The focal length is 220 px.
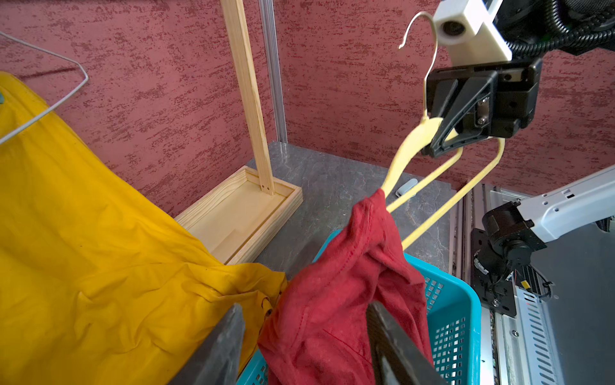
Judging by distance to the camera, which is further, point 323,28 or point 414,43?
point 323,28

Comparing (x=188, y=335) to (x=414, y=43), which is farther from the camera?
(x=414, y=43)

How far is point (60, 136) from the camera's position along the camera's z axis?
330mm

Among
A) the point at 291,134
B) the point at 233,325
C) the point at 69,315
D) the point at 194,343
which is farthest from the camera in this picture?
the point at 291,134

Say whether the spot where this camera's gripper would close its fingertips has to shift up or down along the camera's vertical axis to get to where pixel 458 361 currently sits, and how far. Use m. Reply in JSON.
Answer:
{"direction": "down", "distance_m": 0.174}

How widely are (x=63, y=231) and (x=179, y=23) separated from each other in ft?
1.52

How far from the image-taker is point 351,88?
736 millimetres

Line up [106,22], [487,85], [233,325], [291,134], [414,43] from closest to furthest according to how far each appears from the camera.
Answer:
[233,325] < [487,85] < [106,22] < [414,43] < [291,134]

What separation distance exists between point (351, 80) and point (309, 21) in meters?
0.21

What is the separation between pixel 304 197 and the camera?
0.69 m

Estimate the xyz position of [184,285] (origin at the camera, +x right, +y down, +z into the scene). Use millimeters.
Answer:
(-239, 173, 425)

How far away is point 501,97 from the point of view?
0.726 ft

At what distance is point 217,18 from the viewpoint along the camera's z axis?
58.2 cm

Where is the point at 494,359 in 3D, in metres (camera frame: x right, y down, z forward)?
(0.332, 0.276, 0.377)

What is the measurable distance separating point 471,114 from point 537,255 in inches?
20.10

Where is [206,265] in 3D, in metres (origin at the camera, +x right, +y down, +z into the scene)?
(-0.202, 0.142, 0.441)

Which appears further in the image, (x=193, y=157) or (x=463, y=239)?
(x=193, y=157)

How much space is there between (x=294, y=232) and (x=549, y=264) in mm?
596

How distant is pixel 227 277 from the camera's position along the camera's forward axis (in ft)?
1.43

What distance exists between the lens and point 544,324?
0.41 meters

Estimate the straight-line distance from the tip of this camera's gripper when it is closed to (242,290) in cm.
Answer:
39.5

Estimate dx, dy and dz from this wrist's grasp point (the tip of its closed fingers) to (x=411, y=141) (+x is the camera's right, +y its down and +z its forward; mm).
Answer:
(101, -94, 110)

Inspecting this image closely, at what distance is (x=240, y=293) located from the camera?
17.36 inches

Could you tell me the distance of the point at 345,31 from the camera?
65.3 cm

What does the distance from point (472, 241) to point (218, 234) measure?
2.162ft

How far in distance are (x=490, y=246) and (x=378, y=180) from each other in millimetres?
347

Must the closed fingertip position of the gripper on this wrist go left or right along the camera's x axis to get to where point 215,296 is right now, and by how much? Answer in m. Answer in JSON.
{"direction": "left", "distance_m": 0.174}
